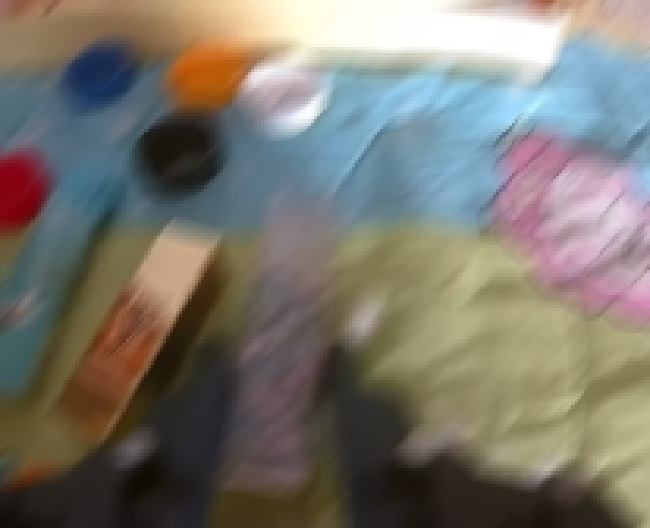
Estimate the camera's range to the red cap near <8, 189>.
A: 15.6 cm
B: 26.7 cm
A: 15.6 cm
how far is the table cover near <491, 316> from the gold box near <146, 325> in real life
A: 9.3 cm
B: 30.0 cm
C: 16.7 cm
A: 9.3 cm
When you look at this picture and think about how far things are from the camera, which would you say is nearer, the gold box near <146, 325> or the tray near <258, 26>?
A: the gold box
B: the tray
A: the gold box
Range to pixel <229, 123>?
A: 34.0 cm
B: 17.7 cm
B: 17.7 cm
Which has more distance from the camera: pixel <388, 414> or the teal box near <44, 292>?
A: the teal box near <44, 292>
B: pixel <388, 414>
A: the teal box near <44, 292>
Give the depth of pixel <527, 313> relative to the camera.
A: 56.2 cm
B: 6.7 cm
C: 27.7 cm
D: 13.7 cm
D: 13.7 cm
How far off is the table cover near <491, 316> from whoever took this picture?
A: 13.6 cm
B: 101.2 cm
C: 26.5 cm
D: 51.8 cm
A: 13.6 cm
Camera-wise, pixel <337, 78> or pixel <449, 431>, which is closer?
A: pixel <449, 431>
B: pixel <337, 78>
A: pixel <449, 431>
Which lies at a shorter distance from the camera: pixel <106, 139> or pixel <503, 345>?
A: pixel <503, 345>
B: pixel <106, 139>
A: pixel <503, 345>
